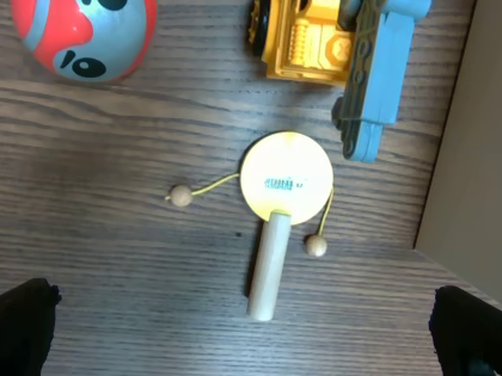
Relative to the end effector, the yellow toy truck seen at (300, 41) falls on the right.
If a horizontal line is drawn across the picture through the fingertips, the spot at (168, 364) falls below it.
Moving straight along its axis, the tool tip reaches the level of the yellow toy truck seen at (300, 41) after 9 cm.
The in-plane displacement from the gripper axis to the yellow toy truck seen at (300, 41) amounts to 2 cm right and 5 cm up.
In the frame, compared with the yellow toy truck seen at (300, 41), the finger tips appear lower.
